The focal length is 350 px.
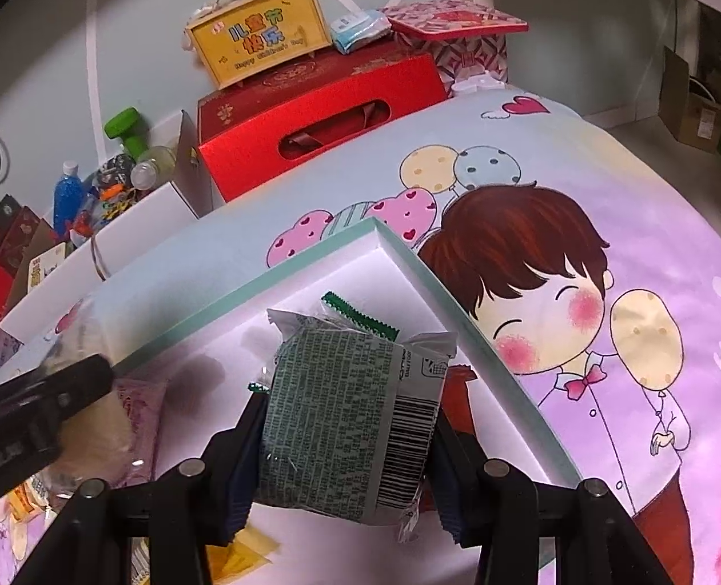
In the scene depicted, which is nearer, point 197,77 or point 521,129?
point 521,129

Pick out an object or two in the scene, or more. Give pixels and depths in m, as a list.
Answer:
- green printed snack packet (353, 419): 0.095 m

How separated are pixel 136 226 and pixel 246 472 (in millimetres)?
394

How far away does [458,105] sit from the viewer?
1.130 feet

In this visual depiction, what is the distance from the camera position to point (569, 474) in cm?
12.6

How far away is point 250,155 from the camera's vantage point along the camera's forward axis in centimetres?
39.5

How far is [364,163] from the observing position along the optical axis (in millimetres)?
327

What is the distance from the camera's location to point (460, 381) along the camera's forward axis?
0.16 meters

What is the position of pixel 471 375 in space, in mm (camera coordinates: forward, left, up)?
(173, -58, -43)

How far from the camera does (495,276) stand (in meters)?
0.22

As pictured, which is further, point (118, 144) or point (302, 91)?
point (118, 144)

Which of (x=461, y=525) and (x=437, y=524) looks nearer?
(x=461, y=525)

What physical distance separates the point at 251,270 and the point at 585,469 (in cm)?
27.7

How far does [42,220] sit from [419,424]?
86.0 centimetres

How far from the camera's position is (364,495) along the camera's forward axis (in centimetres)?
8.7

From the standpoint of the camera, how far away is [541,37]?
64.1 centimetres

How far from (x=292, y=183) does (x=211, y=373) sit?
0.21 metres

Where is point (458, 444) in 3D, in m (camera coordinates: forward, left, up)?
(0.087, -0.027, -0.041)
